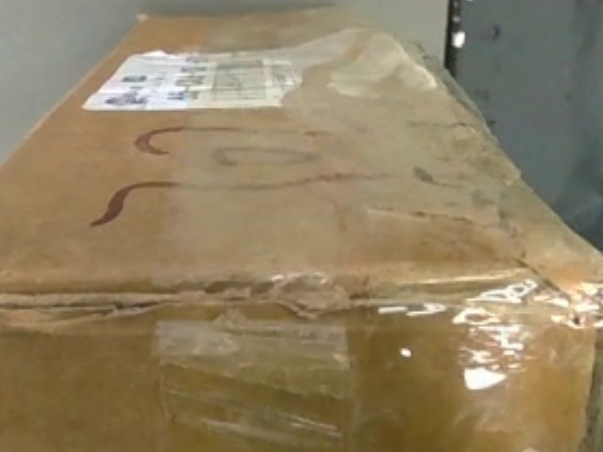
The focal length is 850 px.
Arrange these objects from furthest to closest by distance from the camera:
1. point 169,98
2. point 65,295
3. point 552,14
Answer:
1. point 552,14
2. point 169,98
3. point 65,295

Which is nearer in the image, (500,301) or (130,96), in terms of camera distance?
(500,301)

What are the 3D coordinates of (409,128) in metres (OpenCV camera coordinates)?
(0.016, -0.015, 0.128)

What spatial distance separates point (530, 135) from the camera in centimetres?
31.0

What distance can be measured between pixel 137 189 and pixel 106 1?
217mm

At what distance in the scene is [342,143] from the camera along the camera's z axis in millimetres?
120

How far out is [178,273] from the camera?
0.254 ft

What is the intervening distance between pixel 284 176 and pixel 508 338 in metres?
0.038

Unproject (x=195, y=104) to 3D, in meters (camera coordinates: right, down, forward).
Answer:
(-0.019, -0.021, 0.146)

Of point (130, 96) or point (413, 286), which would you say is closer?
point (413, 286)

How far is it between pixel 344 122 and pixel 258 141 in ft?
0.059

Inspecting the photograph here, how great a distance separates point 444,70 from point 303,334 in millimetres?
237

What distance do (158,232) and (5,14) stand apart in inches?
9.63

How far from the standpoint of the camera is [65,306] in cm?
7.7

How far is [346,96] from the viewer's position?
152mm

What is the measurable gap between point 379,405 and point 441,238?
0.018 meters

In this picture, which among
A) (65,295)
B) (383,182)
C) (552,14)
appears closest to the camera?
(65,295)

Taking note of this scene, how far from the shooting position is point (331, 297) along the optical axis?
7.7 centimetres

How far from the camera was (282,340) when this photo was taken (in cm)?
7.8

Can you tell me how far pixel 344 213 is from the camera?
0.303 feet

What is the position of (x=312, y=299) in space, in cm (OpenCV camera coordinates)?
(0.1, 0.7, 7.7)

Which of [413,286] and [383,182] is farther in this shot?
[383,182]

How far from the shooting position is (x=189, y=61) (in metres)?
0.194
